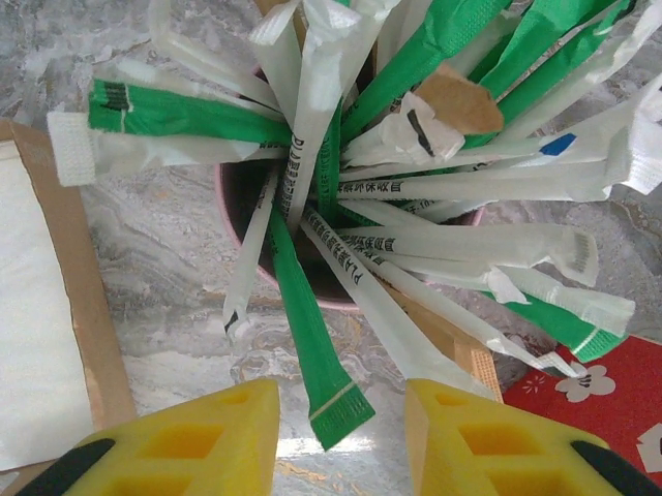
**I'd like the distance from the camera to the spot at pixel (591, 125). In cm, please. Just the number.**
10.3

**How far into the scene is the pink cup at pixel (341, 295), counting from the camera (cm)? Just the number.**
15.4

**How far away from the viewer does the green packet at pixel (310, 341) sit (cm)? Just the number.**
10.9

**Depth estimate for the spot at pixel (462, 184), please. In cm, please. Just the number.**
13.5

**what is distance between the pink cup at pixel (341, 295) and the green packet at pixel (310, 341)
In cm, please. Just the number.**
4.7

